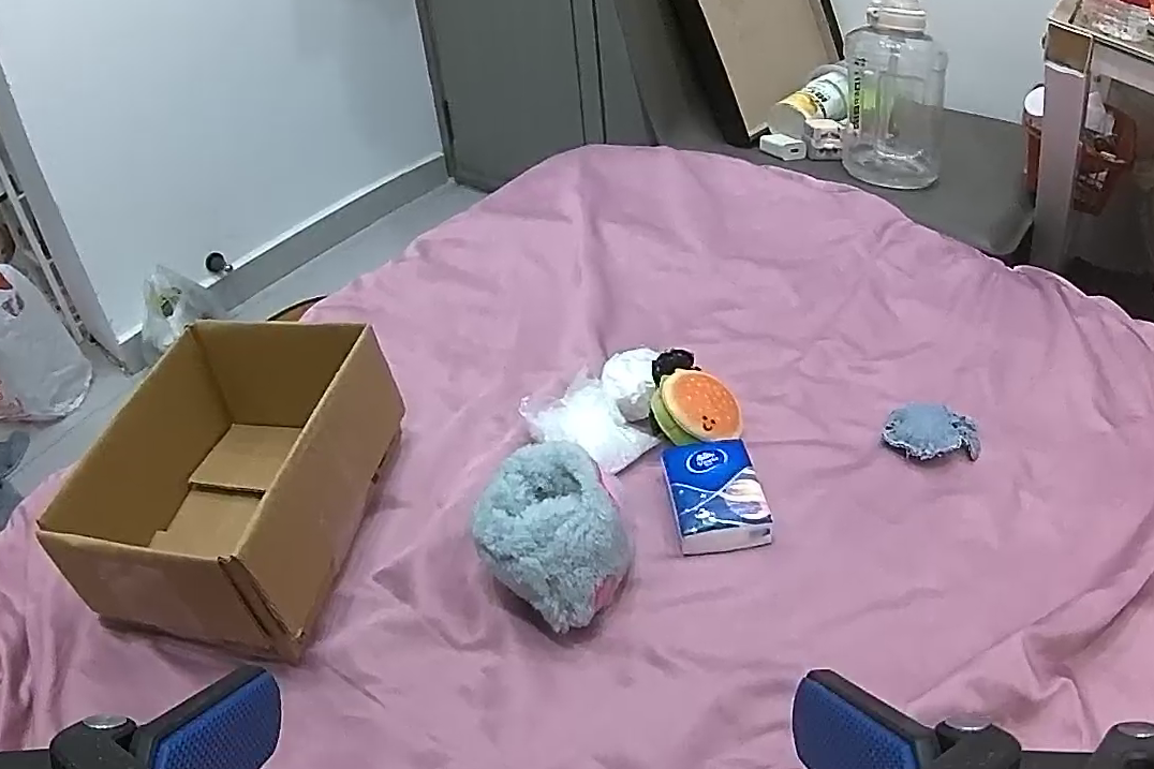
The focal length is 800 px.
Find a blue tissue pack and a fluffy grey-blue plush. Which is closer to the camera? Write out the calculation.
Blue tissue pack: at (716, 496), depth ≈ 44.2 cm
Fluffy grey-blue plush: at (550, 534), depth ≈ 39.8 cm
Comparison: 39.8 < 44.2
Closer to the camera: fluffy grey-blue plush
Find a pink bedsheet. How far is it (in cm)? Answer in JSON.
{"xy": [1145, 544], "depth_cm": 37.4}
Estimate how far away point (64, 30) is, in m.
1.060
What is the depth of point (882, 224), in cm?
64.9
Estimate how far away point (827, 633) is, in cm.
39.0
